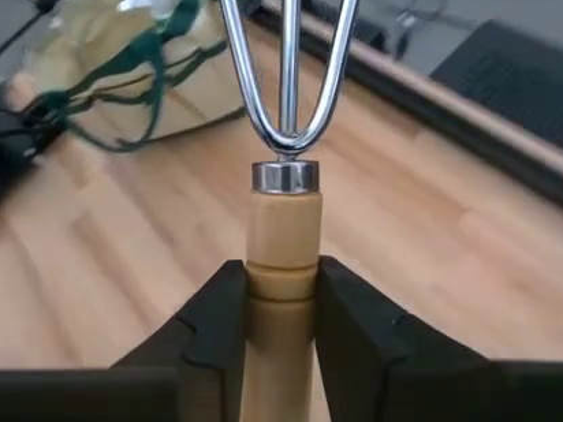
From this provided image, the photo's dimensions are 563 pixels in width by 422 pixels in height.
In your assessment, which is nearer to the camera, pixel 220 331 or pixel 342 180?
pixel 220 331

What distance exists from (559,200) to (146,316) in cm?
35.9

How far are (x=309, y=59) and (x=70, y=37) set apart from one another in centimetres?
25.1

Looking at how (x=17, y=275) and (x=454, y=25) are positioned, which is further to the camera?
(x=454, y=25)

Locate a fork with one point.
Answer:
(283, 159)

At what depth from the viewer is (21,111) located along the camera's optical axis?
22.18 inches

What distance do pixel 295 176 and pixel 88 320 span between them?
0.41m

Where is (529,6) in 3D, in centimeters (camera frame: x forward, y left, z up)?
(143.4, -76.3, 63.6)

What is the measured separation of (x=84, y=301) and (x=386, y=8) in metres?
1.52

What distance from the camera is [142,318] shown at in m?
0.41

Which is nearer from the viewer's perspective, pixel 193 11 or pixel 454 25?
pixel 193 11

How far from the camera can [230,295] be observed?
0.08 metres

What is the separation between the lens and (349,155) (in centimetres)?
42.5

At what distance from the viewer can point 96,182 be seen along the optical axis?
503 mm

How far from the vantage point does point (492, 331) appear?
0.34m

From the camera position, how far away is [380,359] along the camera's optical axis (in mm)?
67

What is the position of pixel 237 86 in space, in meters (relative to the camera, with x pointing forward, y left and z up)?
(0.437, 0.045, 0.124)

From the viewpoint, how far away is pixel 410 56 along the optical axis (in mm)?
1480
